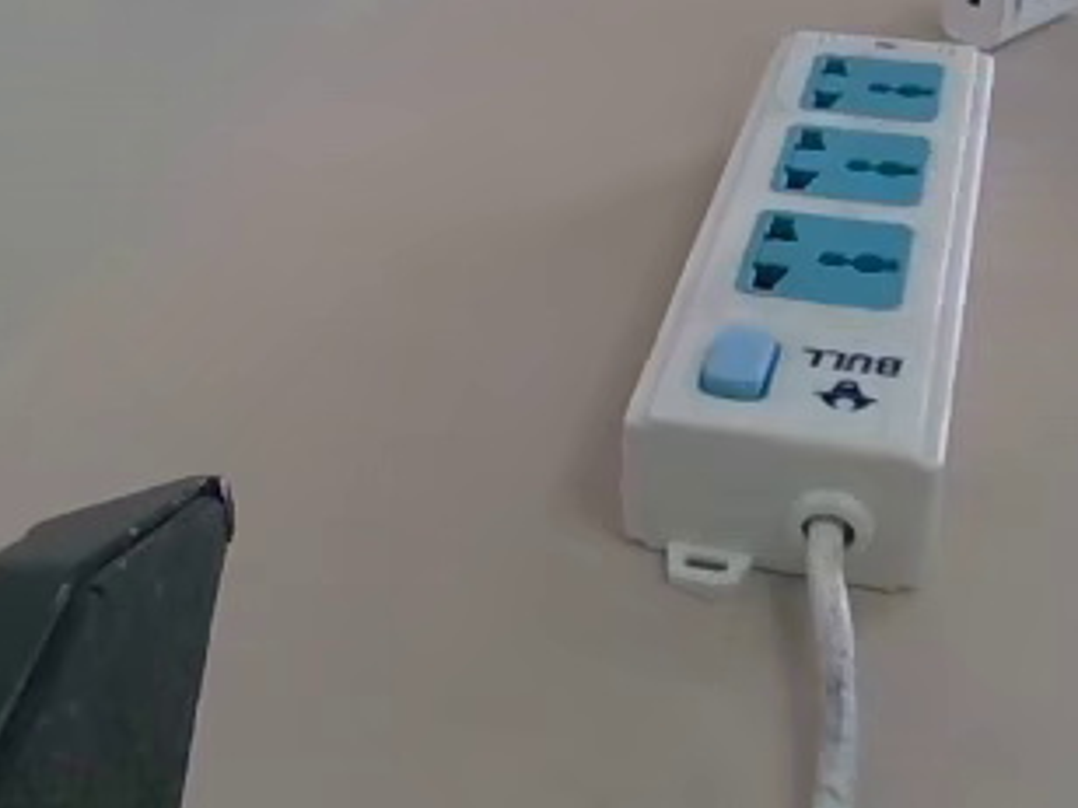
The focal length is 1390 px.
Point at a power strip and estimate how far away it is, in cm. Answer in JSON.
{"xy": [792, 400], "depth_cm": 24.0}
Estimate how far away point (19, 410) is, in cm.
30.5
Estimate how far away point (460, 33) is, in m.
0.448
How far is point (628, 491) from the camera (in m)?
0.252
